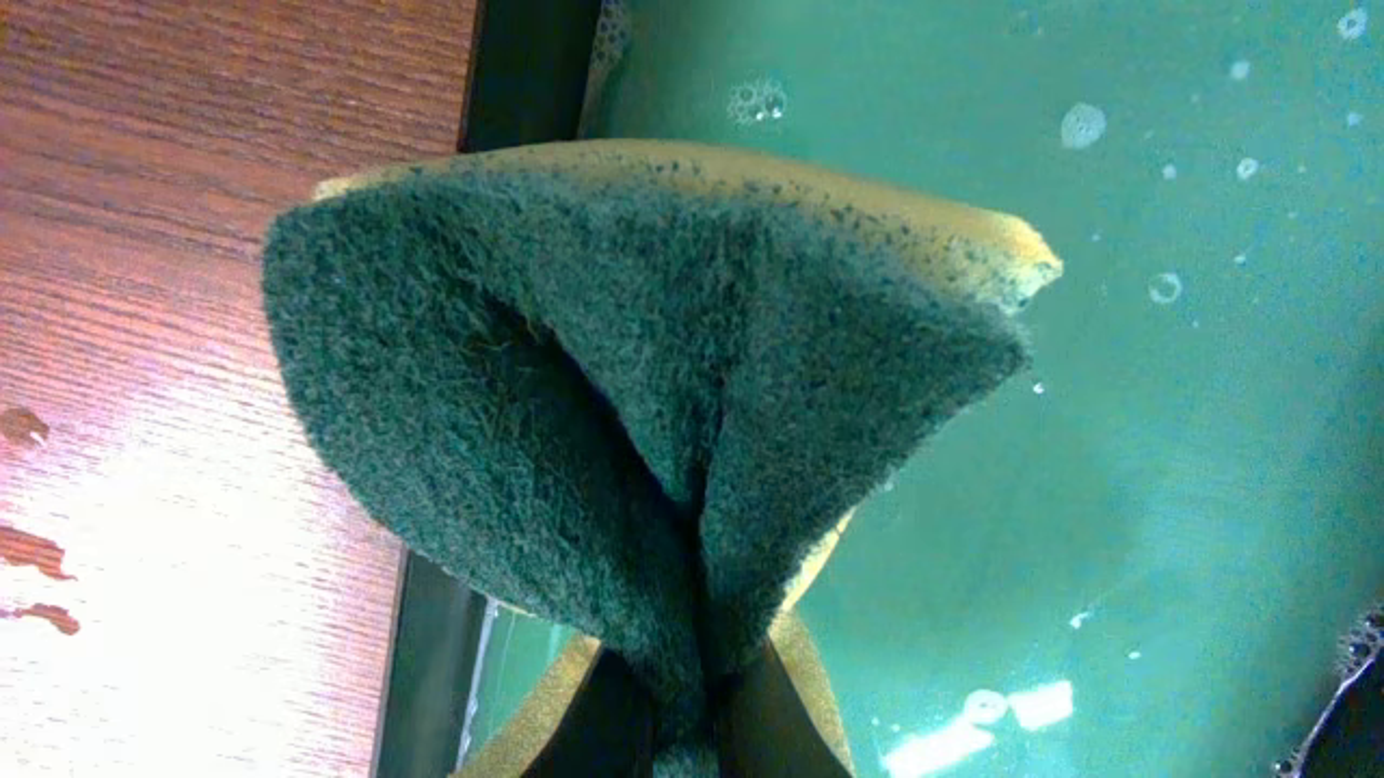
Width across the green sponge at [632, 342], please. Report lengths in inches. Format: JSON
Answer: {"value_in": 1.9}
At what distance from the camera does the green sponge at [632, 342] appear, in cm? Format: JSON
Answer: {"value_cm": 6.7}
